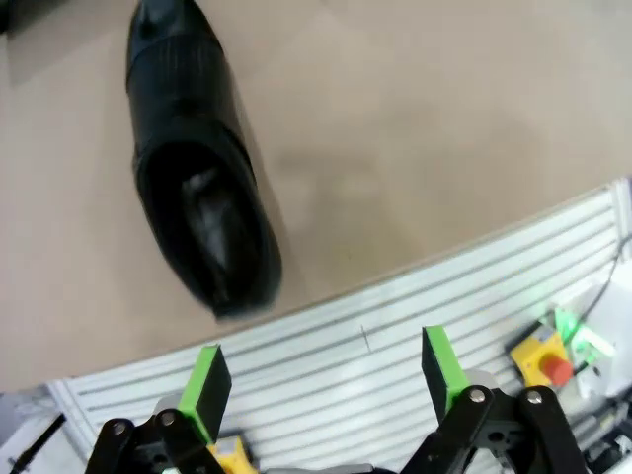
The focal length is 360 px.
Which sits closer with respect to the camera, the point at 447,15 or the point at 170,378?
the point at 447,15

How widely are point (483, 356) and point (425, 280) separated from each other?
16.5 cm

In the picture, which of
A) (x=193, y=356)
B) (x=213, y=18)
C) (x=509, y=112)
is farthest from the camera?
(x=193, y=356)

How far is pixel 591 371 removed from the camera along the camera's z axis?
0.46 meters

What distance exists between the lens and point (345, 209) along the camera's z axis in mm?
296

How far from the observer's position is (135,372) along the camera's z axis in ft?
1.49

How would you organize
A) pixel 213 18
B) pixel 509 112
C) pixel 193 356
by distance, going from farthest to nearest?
1. pixel 193 356
2. pixel 509 112
3. pixel 213 18

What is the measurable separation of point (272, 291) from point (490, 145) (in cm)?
23.6

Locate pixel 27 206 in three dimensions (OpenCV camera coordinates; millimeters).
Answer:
(-288, -36, 271)

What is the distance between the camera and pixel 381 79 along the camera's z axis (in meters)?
0.28

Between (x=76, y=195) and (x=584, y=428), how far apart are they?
0.87m

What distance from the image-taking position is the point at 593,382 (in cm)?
45.8

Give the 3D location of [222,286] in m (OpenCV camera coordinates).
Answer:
(-0.056, 0.026, 0.207)

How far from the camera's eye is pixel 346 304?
1.488ft

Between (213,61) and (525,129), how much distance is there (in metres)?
0.29

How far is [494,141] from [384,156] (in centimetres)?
11.0

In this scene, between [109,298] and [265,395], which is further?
[265,395]

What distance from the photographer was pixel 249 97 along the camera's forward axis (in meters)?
0.28

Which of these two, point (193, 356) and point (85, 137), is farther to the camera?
point (193, 356)

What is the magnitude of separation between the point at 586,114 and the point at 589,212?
23.4 centimetres

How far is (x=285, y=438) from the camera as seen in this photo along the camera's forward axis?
19.06 inches

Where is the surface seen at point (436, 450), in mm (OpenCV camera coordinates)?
(34, 58, 85)

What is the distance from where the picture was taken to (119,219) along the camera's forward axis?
28.3cm
